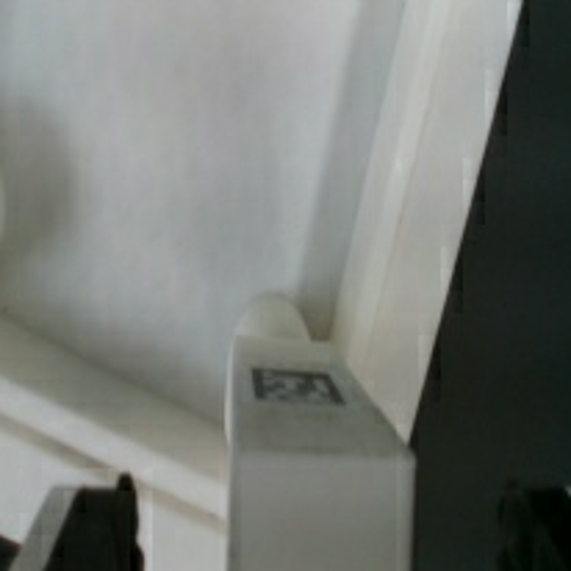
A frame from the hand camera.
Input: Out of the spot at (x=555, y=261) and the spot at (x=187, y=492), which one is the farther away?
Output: spot at (x=555, y=261)
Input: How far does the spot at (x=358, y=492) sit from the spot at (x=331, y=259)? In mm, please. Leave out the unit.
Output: 91
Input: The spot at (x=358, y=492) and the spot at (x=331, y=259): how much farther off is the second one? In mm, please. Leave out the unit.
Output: 88
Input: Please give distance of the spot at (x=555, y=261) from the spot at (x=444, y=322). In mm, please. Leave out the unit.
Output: 45
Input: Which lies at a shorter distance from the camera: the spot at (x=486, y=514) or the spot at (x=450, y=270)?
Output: spot at (x=450, y=270)
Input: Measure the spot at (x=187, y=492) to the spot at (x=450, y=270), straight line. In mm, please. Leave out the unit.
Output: 91
